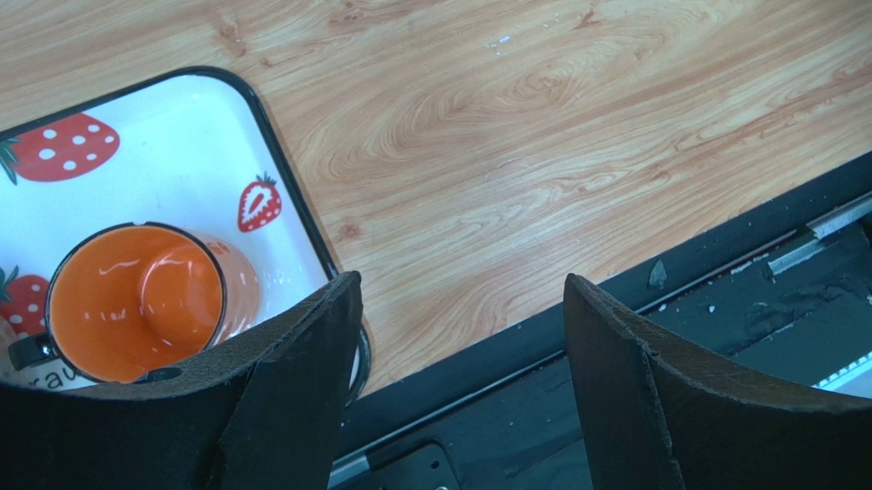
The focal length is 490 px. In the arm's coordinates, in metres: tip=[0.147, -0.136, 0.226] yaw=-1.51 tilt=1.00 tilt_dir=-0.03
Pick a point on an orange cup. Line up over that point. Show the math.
Orange cup: at (137, 299)
Where the gripper would land: (422, 283)
Gap right in the image ≈ -0.190 m
Gap up in the image ≈ -0.012 m
Image right, in the arm's axes = (cos(yaw), sin(yaw)) = (cos(-1.51), sin(-1.51)) = (0.061, -0.998)
Image up, in the arm's axes = (-sin(yaw), cos(yaw)) = (0.998, 0.061)
Move = gap right × image right + gap up × image up = -0.190 × (0.061, -0.998) + (-0.012) × (0.998, 0.061) = (-0.024, 0.189) m
New position = tip + move = (0.147, -0.136) + (-0.024, 0.189) = (0.123, 0.053) m
Length of the move = √((-0.024)² + 0.189²) = 0.191 m
Lined up to begin with (within 0.02 m)? 0.191 ≥ 0.02, so no
